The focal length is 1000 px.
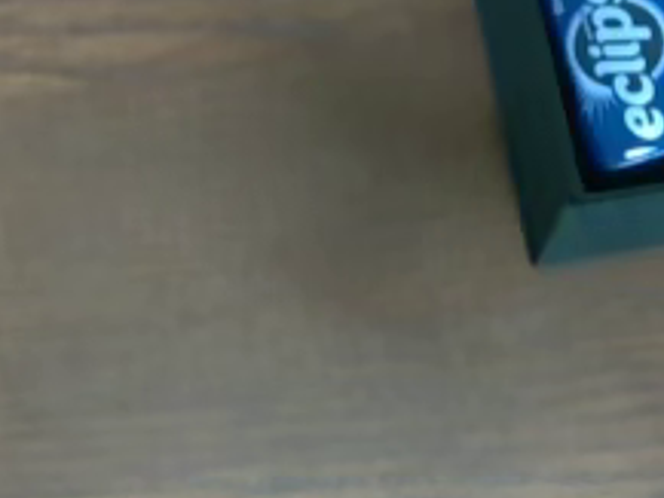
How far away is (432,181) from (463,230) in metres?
0.022

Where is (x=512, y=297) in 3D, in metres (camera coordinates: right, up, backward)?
(0.064, -0.017, -0.355)

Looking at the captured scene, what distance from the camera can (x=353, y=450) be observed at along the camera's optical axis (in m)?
0.347

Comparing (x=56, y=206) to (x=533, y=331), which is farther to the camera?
(x=56, y=206)

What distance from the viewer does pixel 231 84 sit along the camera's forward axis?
0.383 meters

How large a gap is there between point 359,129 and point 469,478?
133 mm

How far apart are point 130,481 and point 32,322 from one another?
6.9 cm

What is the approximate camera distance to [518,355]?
1.148 feet

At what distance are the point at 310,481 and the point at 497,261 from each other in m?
0.102

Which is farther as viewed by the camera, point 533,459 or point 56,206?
point 56,206

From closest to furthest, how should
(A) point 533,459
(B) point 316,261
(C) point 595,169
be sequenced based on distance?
(C) point 595,169 → (A) point 533,459 → (B) point 316,261

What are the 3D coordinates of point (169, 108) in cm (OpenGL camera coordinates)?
(-6.2, 5.4, -38.2)

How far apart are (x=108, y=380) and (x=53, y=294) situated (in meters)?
0.039

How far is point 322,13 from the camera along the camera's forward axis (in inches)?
15.24

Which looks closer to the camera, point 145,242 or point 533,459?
point 533,459

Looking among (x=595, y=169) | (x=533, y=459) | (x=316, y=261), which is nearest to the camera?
(x=595, y=169)

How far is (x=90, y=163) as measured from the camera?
0.380m

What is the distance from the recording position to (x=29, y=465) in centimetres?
35.4

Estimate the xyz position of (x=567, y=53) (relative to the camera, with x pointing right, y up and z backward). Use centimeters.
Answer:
(7.1, 5.9, -30.1)

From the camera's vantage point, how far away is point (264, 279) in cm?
36.4

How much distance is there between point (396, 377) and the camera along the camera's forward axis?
35.2cm

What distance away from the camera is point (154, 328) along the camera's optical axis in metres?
0.362

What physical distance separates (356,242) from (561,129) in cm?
10.2
